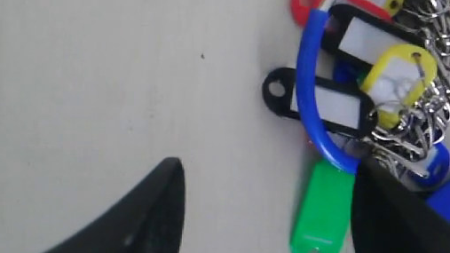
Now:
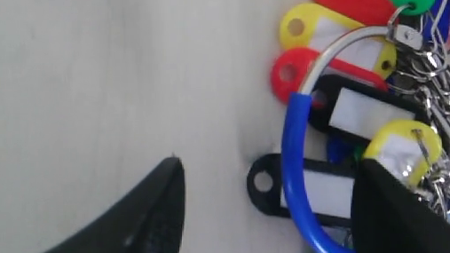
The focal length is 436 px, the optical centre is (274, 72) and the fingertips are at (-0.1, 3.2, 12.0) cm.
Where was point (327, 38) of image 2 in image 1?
out of view
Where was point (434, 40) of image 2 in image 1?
out of view
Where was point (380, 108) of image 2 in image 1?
[385, 38]
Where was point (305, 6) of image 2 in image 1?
out of view
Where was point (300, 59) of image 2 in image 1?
out of view
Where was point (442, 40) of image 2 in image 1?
out of view
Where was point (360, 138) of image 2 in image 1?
[365, 63]
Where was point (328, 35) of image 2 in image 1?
out of view
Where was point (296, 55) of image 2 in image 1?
out of view
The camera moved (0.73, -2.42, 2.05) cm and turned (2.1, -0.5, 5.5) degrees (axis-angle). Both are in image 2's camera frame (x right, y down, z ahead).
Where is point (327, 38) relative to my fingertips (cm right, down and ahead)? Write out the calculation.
Match in image 1: out of view, so can't triangulate
Depth: about 15.9 cm
Right of the camera = (x - centre x) * depth / focal length = (327 - 274) * 15.9 / 436 = 1.9 cm
Down from the camera = (y - centre y) * depth / focal length = (38 - 72) * 15.9 / 436 = -1.2 cm
Offset = (right, down, depth) - fingertips = (1.9, -1.2, 15.9) - (-0.1, 3.2, 12.0) = (2.0, -4.4, 3.9) cm
Between the fingers? no
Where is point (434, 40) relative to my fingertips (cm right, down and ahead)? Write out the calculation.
Match in image 1: out of view, so can't triangulate
Depth: about 16.7 cm
Right of the camera = (x - centre x) * depth / focal length = (434 - 274) * 16.7 / 436 = 6.1 cm
Down from the camera = (y - centre y) * depth / focal length = (40 - 72) * 16.7 / 436 = -1.2 cm
Offset = (right, down, depth) - fingertips = (6.1, -1.2, 16.7) - (-0.1, 3.2, 12.0) = (6.2, -4.4, 4.7) cm
Between the fingers? no
